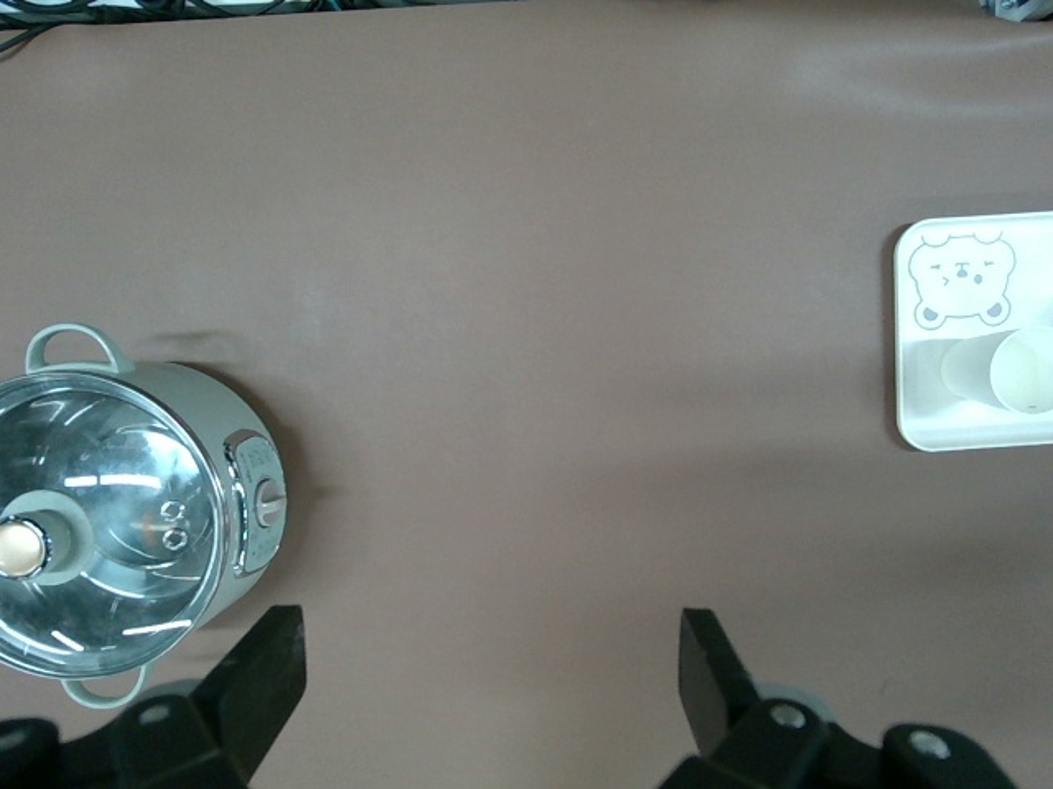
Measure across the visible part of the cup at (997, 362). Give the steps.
Physical size ≈ 6.4 cm
Edges: (997, 334), (997, 406)
Apparent size = 406 - 334 = 72 px
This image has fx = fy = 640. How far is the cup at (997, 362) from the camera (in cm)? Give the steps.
Distance = focal length * physical size / apparent size = 640 * 6.4 / 72 = 56.9 cm
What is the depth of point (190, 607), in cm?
50.1
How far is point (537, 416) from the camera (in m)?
0.619
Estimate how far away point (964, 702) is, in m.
0.642
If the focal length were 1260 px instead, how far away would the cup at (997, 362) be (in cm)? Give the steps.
Distance = focal length * physical size / apparent size = 1260 * 6.4 / 72 = 112.0 cm
